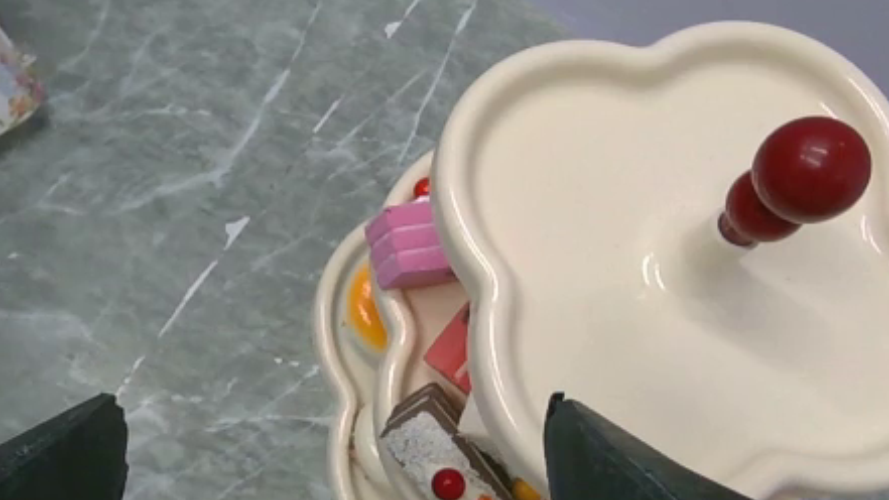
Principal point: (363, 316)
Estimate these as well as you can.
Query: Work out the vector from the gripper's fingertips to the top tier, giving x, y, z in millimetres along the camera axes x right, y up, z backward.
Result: (164, 2, -128)
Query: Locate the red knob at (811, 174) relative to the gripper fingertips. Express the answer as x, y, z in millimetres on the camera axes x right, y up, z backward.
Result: (127, 57, -64)
